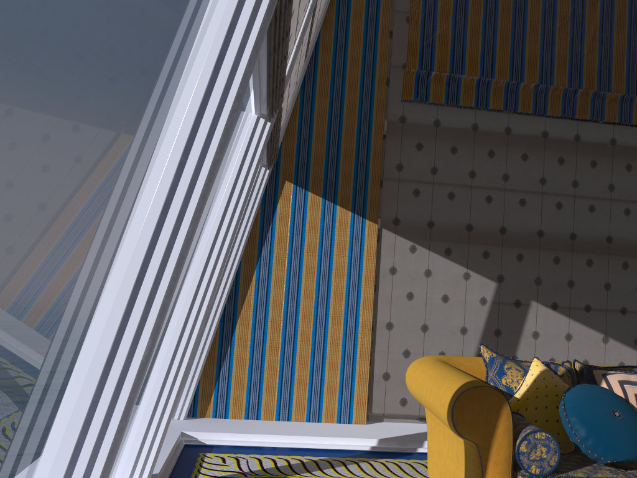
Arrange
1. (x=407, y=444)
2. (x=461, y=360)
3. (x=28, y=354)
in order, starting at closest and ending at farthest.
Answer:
(x=461, y=360), (x=407, y=444), (x=28, y=354)

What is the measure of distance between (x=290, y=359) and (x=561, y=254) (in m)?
2.58

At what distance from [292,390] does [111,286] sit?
2.14m

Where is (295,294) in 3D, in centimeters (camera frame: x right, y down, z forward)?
(-29, 42, 462)

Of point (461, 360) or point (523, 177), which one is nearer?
point (461, 360)

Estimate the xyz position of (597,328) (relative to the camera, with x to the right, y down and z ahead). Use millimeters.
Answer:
(2395, 748, 4947)

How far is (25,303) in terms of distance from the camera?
20041mm

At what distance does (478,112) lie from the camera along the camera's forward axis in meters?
4.93

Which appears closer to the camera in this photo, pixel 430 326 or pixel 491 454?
pixel 491 454

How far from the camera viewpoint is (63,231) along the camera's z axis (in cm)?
2074

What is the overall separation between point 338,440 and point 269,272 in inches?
56.7

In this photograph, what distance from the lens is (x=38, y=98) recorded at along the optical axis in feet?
69.3

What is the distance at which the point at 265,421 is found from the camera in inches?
177

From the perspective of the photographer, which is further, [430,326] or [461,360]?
[430,326]

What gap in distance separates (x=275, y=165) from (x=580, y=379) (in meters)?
2.80

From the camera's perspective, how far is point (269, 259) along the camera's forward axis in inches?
182

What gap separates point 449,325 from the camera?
4793 millimetres

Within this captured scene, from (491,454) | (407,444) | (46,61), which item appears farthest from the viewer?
(46,61)

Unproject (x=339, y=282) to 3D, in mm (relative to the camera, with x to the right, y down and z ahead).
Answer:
(81, 322, 4672)

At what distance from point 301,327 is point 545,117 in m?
2.89

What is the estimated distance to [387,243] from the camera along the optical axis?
188 inches

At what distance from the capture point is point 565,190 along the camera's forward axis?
4.99 m

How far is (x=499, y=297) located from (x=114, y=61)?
21.4 m
